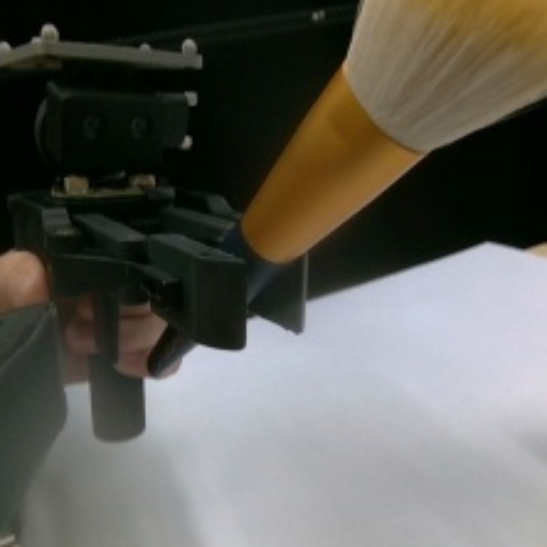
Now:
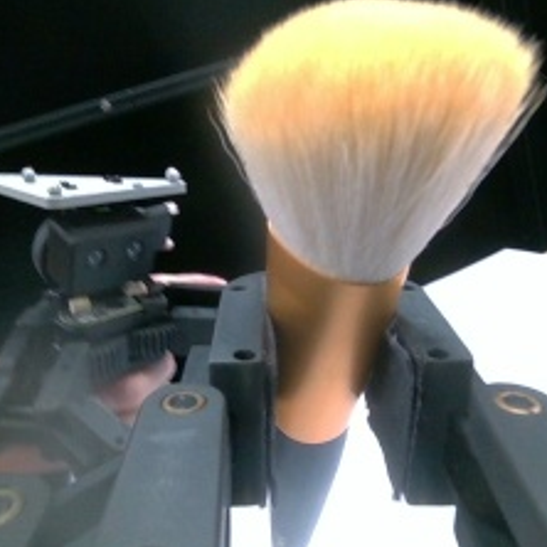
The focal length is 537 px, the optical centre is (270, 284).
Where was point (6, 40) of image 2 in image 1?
out of view
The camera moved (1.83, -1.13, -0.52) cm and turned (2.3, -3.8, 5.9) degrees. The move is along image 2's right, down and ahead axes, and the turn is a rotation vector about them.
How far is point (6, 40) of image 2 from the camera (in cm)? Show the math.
Same point in image 1: out of view, so can't triangulate
Depth ≈ 105.6 cm
